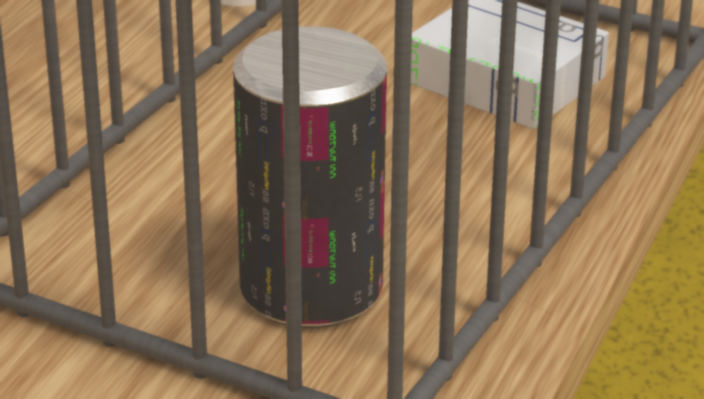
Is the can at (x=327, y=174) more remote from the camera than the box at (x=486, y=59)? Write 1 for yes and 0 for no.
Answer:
0
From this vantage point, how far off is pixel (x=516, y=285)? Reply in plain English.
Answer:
Looks like 87.6 centimetres.
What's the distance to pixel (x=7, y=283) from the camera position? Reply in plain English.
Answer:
It's 89.1 centimetres away.
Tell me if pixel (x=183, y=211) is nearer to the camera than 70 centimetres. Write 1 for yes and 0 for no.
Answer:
0
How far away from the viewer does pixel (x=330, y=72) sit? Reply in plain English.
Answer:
Roughly 81.0 centimetres from the viewpoint.
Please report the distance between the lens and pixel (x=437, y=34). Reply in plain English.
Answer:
Looks like 103.9 centimetres.
